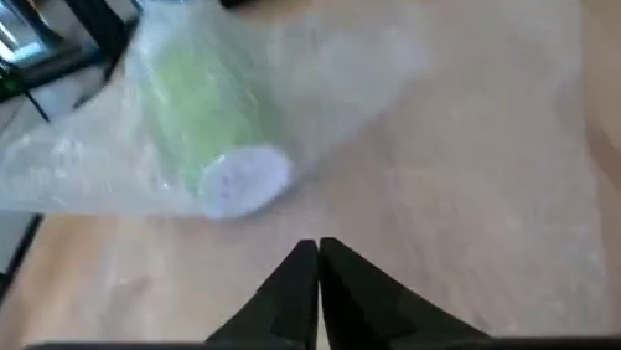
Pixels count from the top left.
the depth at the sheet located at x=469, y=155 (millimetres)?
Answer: 240 mm or so.
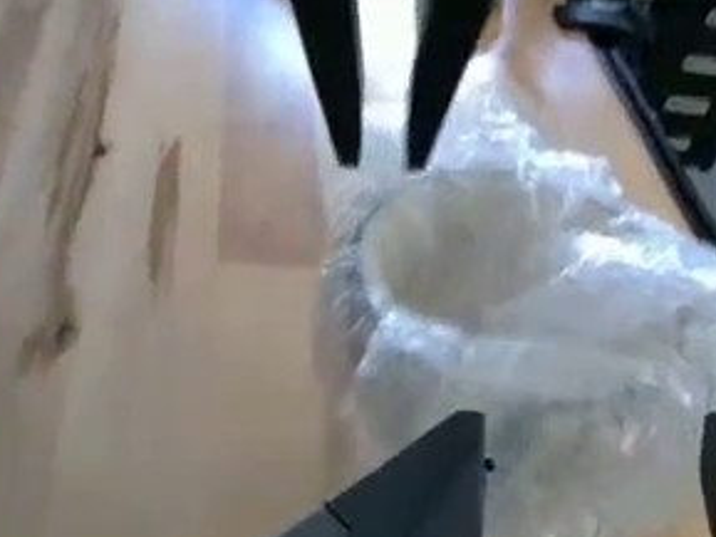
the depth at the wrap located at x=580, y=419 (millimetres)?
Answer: 167 mm or so.
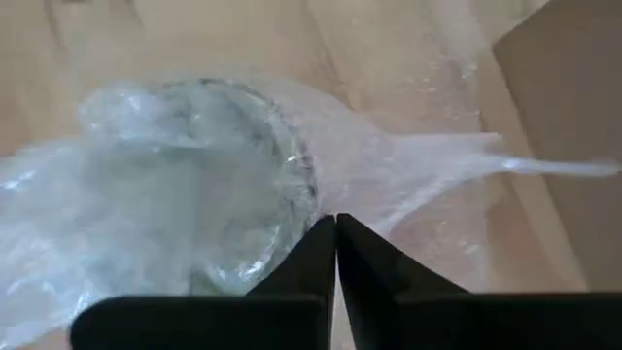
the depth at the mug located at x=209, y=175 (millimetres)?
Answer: 207 mm or so.
